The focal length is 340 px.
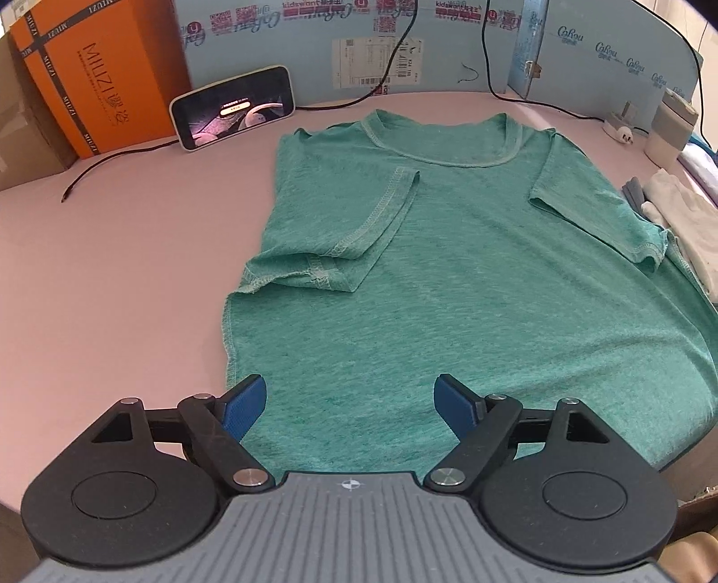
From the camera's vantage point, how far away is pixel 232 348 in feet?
0.649

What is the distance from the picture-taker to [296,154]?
305 mm

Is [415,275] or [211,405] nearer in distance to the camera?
[211,405]

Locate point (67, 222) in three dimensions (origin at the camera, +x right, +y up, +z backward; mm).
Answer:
(-355, 88, -289)

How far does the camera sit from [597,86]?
1.340ft

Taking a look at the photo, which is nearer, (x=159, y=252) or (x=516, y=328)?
(x=516, y=328)

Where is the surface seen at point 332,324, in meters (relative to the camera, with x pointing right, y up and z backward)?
(-0.017, -0.021, -0.216)

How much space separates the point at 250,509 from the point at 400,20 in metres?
0.484

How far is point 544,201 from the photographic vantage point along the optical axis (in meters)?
0.283

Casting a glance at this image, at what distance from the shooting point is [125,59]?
25.3cm

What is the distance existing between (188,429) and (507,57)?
592mm

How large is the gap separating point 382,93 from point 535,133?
219 millimetres

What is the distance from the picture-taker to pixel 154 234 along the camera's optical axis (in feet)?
0.882

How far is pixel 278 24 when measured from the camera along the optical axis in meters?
0.291

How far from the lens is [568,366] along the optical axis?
7.78 inches

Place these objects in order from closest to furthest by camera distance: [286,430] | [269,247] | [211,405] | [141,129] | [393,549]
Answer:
[393,549], [211,405], [286,430], [269,247], [141,129]

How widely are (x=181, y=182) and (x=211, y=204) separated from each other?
6.6 cm

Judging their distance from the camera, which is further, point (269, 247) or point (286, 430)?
point (269, 247)

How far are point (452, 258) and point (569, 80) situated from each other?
1.585 ft

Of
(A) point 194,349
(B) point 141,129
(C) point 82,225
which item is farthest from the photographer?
(B) point 141,129

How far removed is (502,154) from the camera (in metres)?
0.339

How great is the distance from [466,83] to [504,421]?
51.6 centimetres

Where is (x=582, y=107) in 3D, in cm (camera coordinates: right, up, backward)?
(41.8, 34.5, -45.1)
